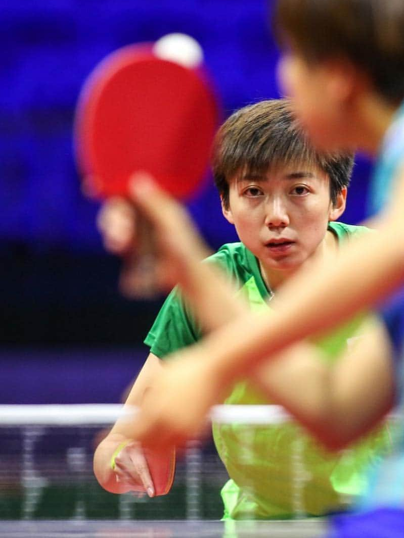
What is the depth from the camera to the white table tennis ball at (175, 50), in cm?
594.9
